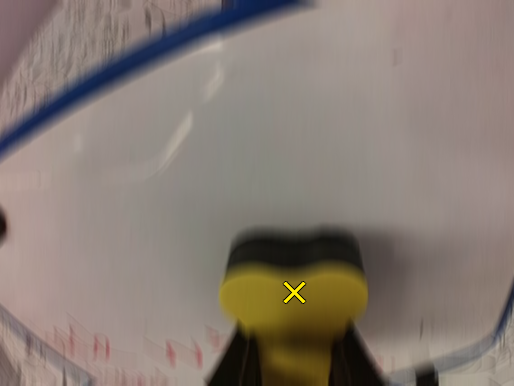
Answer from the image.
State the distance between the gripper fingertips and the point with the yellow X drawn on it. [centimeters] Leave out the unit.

3.1

